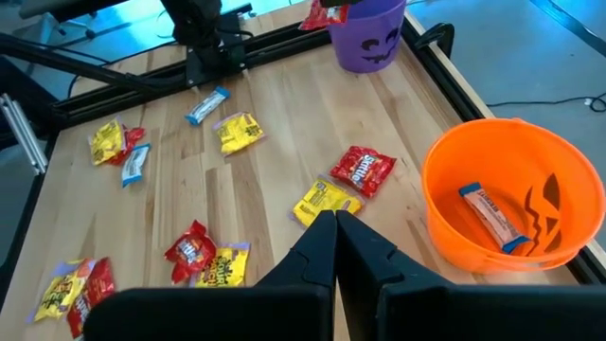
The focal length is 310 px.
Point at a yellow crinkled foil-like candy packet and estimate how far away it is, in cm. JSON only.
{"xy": [108, 142], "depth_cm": 56.2}
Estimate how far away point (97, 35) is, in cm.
255.3
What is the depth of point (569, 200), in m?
0.291
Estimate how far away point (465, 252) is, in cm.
28.0
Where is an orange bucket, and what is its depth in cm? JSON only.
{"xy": [535, 174], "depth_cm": 32.6}
